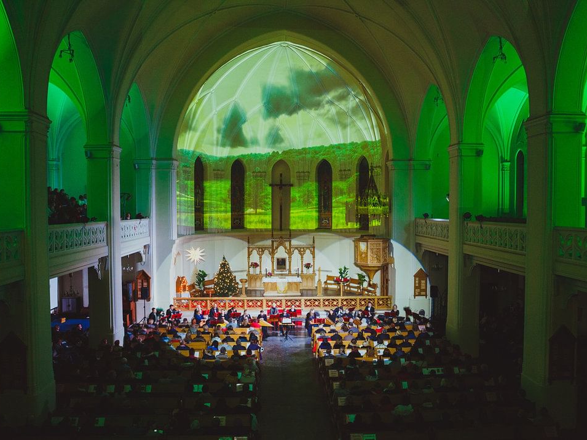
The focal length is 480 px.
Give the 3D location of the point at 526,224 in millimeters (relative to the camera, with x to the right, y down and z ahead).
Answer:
(6147, 122, 12809)

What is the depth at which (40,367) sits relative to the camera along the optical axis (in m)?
11.4

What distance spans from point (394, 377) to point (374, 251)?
11201 millimetres

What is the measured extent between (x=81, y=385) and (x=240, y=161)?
19660 mm

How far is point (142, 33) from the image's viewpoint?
16.2 m

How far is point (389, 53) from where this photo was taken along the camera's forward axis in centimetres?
2131

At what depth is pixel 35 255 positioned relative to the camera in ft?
36.5

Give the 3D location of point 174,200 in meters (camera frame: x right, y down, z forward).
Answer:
(-5.64, -0.92, 23.03)

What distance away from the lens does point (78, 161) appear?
24887 mm

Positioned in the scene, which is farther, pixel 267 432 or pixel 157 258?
pixel 157 258

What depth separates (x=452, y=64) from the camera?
16502mm

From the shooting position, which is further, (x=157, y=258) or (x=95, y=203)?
(x=157, y=258)

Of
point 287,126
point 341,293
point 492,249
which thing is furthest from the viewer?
point 287,126

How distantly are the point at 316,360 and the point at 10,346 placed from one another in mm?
9560

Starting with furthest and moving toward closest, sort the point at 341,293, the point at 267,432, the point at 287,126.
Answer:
the point at 287,126 → the point at 341,293 → the point at 267,432

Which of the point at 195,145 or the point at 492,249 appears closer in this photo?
the point at 492,249

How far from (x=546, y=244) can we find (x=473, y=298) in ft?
18.9

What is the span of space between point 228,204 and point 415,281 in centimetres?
1247

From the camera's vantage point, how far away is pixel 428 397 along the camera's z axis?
450 inches

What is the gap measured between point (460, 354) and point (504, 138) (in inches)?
525

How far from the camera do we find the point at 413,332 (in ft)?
59.7

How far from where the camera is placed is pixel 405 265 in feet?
75.5

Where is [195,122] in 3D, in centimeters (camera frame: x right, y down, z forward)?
(-540, -538, 2675)
